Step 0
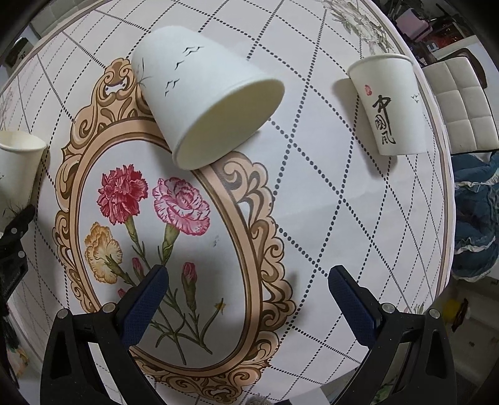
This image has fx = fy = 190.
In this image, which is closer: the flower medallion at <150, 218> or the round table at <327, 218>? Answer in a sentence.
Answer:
For the flower medallion at <150, 218> versus the round table at <327, 218>, closer to the camera is the flower medallion.
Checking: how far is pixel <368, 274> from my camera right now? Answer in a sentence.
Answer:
The distance between the lens and pixel <368, 274> is 6.7 inches.
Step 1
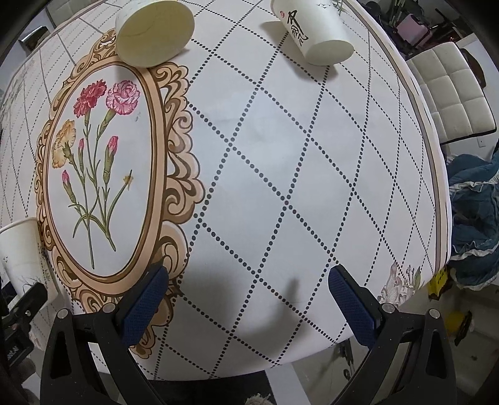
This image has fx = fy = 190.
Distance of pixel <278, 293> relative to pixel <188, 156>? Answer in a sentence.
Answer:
Between pixel <188, 156> and pixel <278, 293>, the distance is 5.4 inches.
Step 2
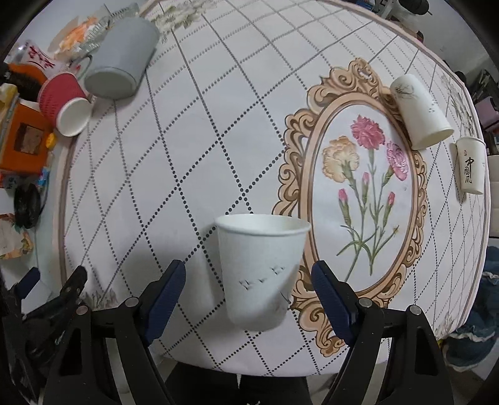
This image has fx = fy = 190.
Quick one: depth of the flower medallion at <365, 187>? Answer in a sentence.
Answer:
From the lens, the flower medallion at <365, 187> is about 7.3 inches away.
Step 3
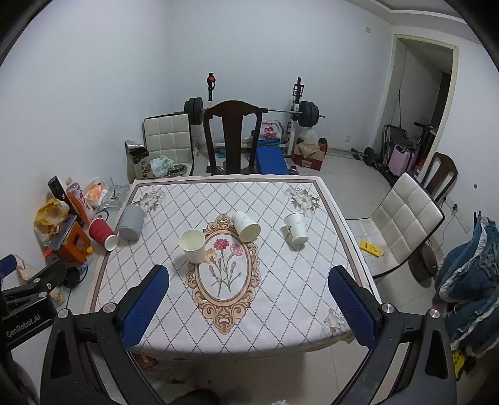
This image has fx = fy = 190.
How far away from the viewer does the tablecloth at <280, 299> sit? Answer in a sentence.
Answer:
The distance from the camera to the tablecloth at <280, 299> is 19.3 inches.
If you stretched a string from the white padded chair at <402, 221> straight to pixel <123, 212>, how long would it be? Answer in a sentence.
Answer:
Taking depth into account, the white padded chair at <402, 221> and pixel <123, 212> are 55.5 inches apart.
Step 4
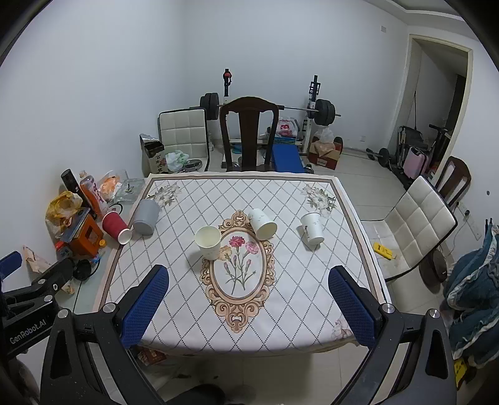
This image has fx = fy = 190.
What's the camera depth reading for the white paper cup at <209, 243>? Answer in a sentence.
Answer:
The camera's distance to the white paper cup at <209, 243> comes out to 20.5 inches.
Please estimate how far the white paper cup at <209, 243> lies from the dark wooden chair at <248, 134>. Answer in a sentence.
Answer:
The straight-line distance between the white paper cup at <209, 243> and the dark wooden chair at <248, 134> is 42.3 inches.
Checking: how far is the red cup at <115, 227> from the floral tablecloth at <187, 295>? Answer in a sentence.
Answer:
The direct distance between the red cup at <115, 227> and the floral tablecloth at <187, 295> works out to 13.9 inches.
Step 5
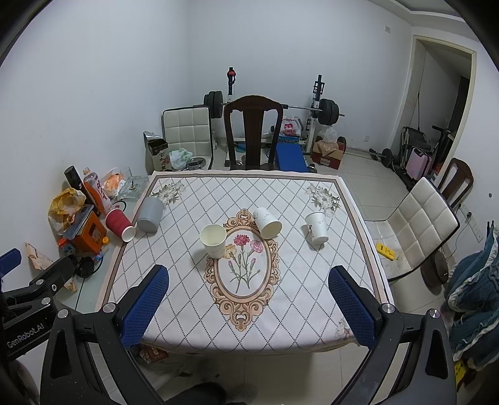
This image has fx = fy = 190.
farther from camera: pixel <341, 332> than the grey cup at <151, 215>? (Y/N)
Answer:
N.
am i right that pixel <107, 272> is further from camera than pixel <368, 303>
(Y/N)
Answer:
Y.
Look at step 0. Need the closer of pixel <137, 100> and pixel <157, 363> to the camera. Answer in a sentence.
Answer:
Comparing pixel <137, 100> with pixel <157, 363>, the nearer to the camera is pixel <137, 100>.
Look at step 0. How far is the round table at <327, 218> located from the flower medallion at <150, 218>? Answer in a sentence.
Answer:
Between the round table at <327, 218> and the flower medallion at <150, 218>, the distance is 5.7 inches.
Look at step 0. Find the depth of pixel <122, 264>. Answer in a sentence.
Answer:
In camera coordinates, pixel <122, 264> has a depth of 5.2 inches.
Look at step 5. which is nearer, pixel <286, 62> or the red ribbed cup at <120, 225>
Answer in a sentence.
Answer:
Between pixel <286, 62> and the red ribbed cup at <120, 225>, the one closer to the camera is the red ribbed cup at <120, 225>.
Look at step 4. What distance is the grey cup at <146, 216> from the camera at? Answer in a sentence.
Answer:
Along the camera's viewing axis, the grey cup at <146, 216> is 23.3 inches out.
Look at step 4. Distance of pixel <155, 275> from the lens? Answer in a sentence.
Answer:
The distance from the camera to pixel <155, 275> is 3.8 inches.
